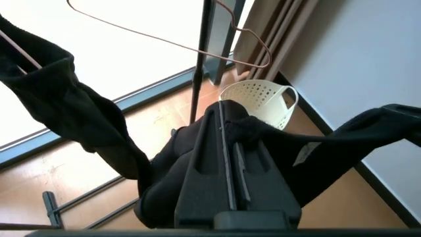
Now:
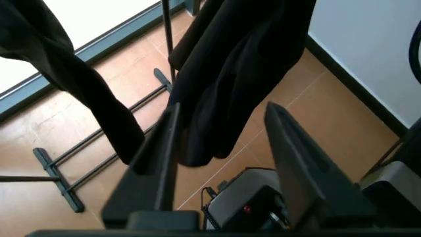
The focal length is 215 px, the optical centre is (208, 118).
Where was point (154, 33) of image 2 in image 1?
[177, 96]
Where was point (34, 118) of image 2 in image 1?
[53, 161]
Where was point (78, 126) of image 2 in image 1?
[92, 174]
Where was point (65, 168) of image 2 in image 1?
[67, 217]
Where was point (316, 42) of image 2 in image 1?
[327, 122]
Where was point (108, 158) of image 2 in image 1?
[112, 212]
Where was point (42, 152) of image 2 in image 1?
[50, 196]
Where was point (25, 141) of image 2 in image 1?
[38, 182]
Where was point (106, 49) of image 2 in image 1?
[132, 105]
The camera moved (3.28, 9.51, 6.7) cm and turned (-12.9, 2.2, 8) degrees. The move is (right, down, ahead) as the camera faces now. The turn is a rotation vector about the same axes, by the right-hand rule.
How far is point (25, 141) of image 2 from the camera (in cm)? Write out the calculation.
Match in image 1: (38, 182)
Lens distortion: small
Without the rotation = (38, 182) rotated by (12.9, -2.2, -8) degrees = (41, 156)
Disparity in x = 41 - 25 = 16 px
Pixels from centre = 41 - 208 = -167 px
Depth = (focal length · move right - pixels from centre · move ahead) / disparity = (215 · 3.28 - (-167) · 6.7) / 16 = (705.2 - (-1118.9)) / 16 = 1824.1 / 16 = 114.0 cm
